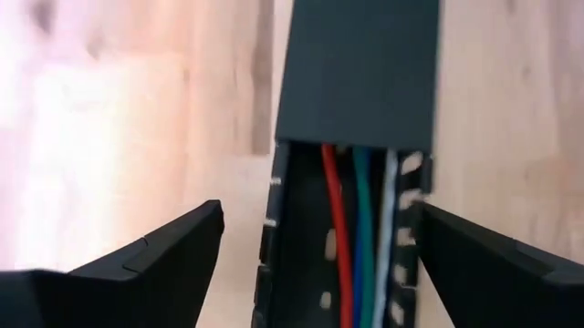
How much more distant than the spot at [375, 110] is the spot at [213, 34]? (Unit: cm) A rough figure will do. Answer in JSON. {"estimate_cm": 7}
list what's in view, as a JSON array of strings ["black slotted channel", "black cover", "red wire", "blue wire", "green wire", "white or grey wire", "two black gripper fingers", "wood-look surface"]
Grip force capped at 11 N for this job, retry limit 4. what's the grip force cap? 11 N
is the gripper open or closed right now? It's open, with the fingers apart.
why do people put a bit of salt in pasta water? It seasons the pasta as it cooks.
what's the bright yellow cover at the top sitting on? The cover is black, not yellow; it's on a black channel.
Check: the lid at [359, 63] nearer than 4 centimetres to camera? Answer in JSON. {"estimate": false}
